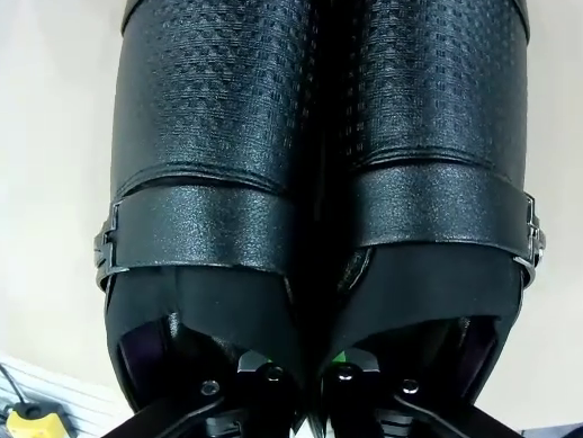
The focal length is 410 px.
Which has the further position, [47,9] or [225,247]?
[47,9]

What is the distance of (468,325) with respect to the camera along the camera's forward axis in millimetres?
104

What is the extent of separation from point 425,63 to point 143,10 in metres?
0.092

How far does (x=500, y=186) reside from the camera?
102 millimetres

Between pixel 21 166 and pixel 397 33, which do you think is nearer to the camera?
pixel 397 33

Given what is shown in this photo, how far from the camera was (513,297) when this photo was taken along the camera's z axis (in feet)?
0.323

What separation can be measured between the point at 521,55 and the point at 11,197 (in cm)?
27.5

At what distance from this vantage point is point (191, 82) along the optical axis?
4.30 inches

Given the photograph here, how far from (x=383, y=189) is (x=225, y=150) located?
43 mm

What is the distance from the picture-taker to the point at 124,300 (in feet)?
0.340

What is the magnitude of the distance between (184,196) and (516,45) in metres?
0.116

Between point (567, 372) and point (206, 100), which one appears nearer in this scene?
point (206, 100)

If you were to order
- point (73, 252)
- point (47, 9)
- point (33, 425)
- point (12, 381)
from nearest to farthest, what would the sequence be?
point (47, 9)
point (73, 252)
point (33, 425)
point (12, 381)

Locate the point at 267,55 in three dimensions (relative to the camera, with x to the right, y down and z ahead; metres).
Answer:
(-0.007, -0.048, 0.113)

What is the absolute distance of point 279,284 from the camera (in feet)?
0.342

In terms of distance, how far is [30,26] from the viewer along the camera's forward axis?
17.7cm

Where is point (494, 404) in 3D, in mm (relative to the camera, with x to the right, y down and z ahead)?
(153, 142, 259)

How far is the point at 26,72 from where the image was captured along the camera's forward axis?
0.611 feet

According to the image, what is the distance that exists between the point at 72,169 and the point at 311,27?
0.521 ft

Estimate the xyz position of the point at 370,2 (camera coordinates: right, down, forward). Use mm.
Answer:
(25, -68, 114)

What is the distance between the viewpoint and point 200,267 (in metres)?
0.100

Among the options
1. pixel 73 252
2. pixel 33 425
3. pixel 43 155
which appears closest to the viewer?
pixel 43 155

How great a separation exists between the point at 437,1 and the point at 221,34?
0.066 meters
